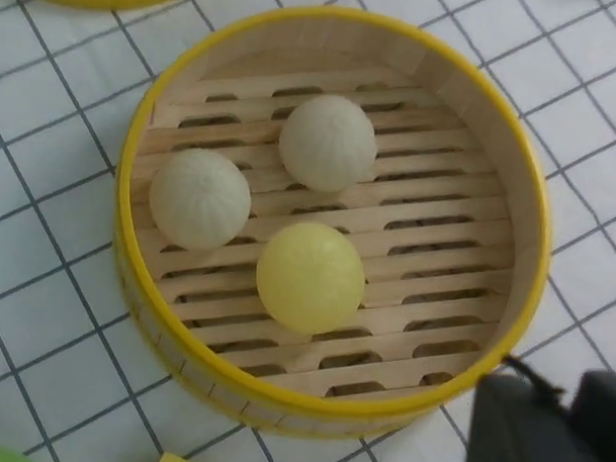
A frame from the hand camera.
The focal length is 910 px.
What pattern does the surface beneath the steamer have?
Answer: It has a grid of pale square tiles separated by dark lines.
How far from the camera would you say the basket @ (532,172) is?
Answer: Roughly 489mm from the viewpoint.
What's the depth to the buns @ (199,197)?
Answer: Roughly 443mm.
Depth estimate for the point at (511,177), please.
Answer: Looks like 509mm.
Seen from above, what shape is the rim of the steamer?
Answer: round
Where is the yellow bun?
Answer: in the steamer basket
